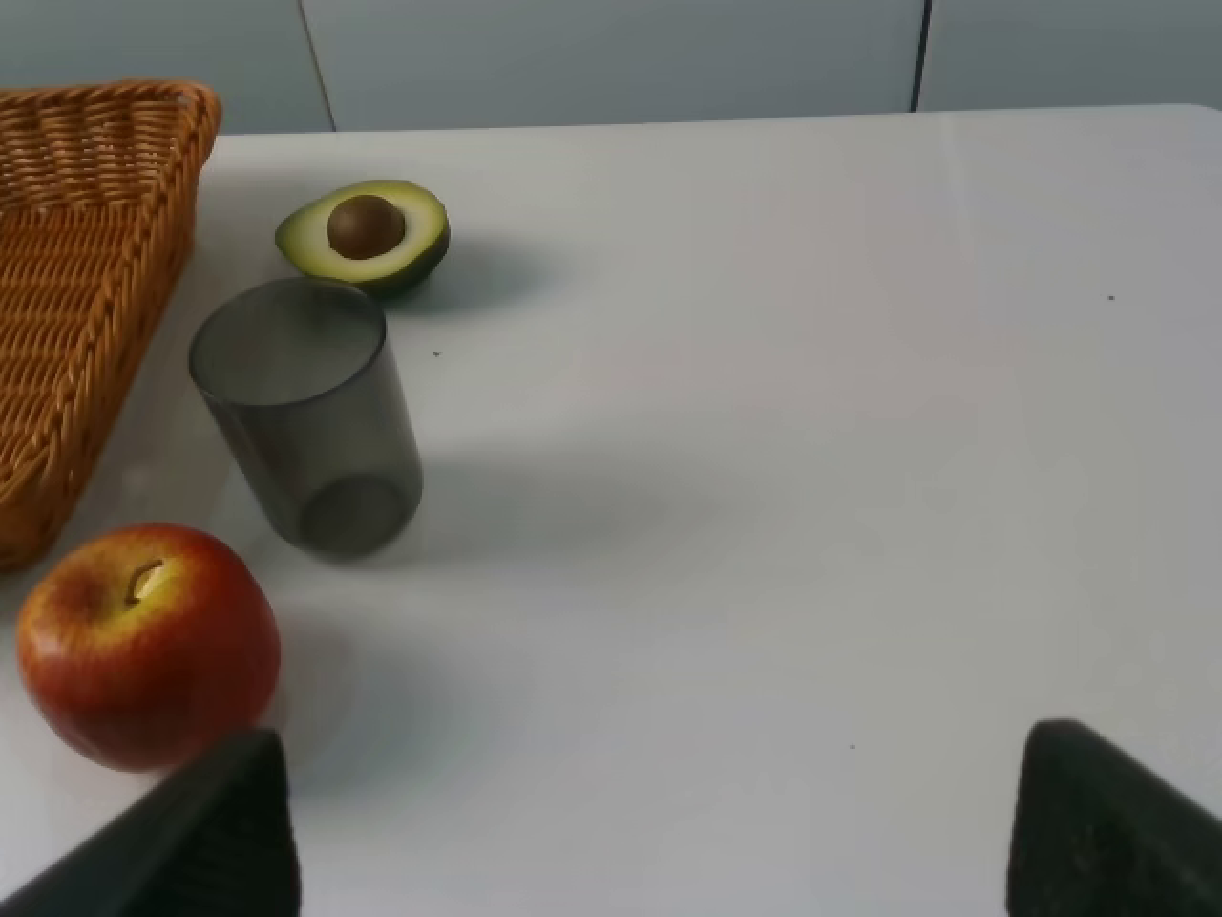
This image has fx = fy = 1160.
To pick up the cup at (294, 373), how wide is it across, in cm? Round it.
Just about 6cm.
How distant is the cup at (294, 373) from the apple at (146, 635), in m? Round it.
Estimated: 0.10m.
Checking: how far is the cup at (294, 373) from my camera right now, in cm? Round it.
Close to 42cm.
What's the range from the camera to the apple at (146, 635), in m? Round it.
The depth is 0.36m.
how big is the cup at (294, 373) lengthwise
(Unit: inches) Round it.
About 4in.
